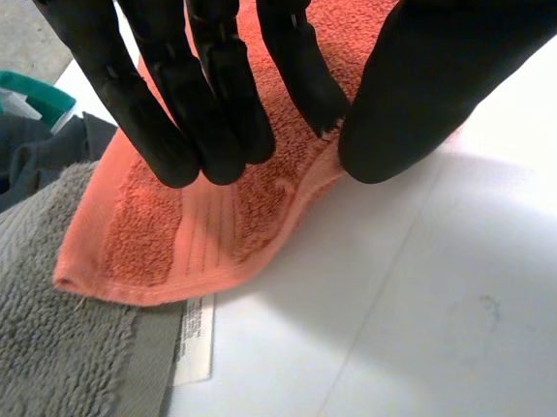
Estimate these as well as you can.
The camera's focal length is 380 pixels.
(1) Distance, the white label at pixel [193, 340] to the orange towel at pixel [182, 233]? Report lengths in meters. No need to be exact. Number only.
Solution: 0.04
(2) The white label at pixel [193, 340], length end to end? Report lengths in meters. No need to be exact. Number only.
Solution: 0.03
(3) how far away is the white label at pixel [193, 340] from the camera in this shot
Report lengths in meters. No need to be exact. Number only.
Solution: 0.14
